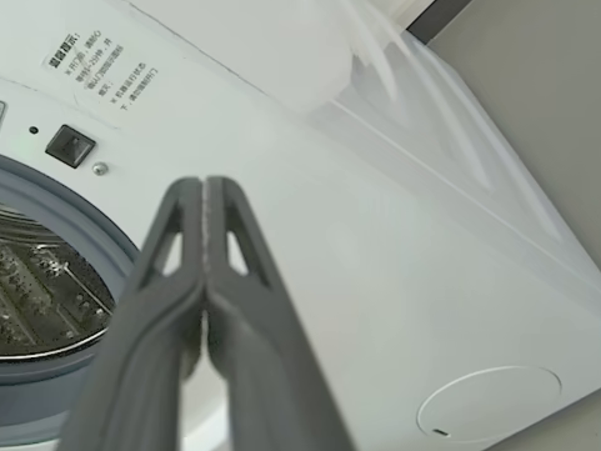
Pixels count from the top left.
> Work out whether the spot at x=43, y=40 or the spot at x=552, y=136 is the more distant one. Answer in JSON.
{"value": "spot at x=552, y=136"}
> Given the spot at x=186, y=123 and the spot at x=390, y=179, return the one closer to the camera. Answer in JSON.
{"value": "spot at x=186, y=123"}
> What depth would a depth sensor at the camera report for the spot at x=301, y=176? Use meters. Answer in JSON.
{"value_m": 0.355}
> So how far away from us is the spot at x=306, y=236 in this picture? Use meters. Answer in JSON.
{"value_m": 0.387}
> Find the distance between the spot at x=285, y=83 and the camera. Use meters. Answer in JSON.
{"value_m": 0.350}
